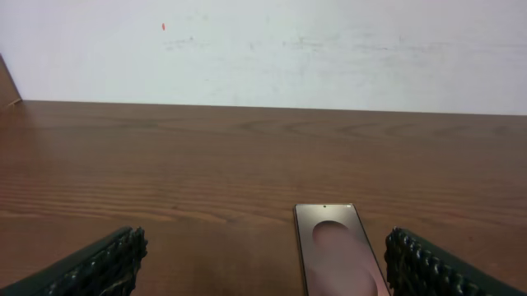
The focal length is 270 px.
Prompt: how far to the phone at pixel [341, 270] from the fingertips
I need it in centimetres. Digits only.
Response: 20.8

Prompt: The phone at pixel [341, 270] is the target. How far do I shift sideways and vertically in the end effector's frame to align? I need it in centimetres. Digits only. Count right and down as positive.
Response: (7.7, 15.5)

